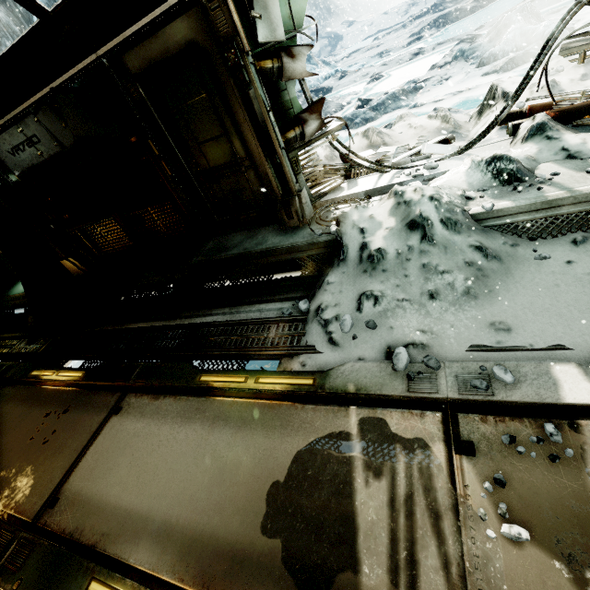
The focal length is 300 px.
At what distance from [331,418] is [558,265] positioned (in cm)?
245

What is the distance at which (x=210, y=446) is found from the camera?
269cm

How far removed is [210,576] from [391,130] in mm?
8151

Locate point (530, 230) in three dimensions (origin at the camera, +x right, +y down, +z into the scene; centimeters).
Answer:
(232, -63, 291)

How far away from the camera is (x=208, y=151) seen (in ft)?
14.3

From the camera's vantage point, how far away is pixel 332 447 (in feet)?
7.53

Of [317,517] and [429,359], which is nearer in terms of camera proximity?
[317,517]

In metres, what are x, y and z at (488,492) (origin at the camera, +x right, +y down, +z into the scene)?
(1.16, 1.19, 1.77)

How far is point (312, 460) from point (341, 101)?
1839 cm

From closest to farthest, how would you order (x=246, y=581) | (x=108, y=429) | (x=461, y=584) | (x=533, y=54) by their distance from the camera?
(x=461, y=584), (x=246, y=581), (x=108, y=429), (x=533, y=54)

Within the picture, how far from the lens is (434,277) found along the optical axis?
9.53 feet

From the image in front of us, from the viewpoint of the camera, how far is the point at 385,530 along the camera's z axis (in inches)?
71.5

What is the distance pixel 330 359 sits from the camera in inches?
114

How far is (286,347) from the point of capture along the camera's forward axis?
3.22 meters

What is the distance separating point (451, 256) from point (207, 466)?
3.00m

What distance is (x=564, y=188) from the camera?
286cm

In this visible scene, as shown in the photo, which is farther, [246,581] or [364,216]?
[364,216]

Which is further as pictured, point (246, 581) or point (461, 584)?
point (246, 581)

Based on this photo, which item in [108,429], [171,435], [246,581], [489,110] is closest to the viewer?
[246,581]

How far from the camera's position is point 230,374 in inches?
126

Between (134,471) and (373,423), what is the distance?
7.50 ft

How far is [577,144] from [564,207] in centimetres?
105

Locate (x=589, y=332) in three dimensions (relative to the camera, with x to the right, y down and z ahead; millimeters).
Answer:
(2200, 279, 2203)
